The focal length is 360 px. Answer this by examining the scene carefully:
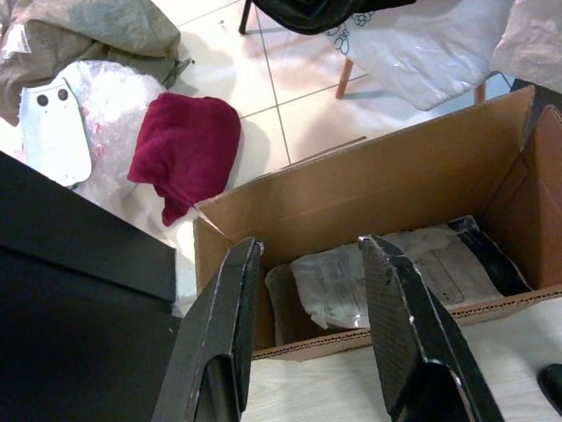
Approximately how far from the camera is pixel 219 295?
7.7cm

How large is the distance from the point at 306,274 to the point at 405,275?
537 millimetres

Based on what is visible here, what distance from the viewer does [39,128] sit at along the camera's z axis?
90.8 centimetres

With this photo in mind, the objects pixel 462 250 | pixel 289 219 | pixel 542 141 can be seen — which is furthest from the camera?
pixel 462 250

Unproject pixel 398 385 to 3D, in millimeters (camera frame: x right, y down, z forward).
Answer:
(24, 37, 74)

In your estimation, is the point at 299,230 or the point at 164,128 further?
the point at 164,128

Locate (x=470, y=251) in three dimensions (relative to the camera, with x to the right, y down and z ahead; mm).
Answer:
(303, 69, 580)

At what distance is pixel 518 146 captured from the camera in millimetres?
443

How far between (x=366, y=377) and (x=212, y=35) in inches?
46.02

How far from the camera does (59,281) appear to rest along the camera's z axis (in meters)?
0.545

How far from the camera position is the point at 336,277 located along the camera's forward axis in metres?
0.603

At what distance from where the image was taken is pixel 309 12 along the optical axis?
0.573m

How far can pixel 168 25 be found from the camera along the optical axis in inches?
40.81

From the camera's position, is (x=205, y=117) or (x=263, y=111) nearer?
(x=205, y=117)

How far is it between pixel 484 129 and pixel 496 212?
20.6 centimetres

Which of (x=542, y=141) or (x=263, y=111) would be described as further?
(x=263, y=111)

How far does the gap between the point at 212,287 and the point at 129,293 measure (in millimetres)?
696

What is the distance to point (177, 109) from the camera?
867mm

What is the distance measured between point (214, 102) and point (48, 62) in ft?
1.465

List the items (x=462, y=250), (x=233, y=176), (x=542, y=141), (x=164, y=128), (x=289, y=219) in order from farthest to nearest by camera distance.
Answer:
(x=233, y=176), (x=164, y=128), (x=462, y=250), (x=289, y=219), (x=542, y=141)

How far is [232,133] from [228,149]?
51 mm

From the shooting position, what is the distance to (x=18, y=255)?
1.625ft

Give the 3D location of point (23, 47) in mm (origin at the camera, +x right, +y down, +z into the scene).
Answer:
(-652, -403, 893)
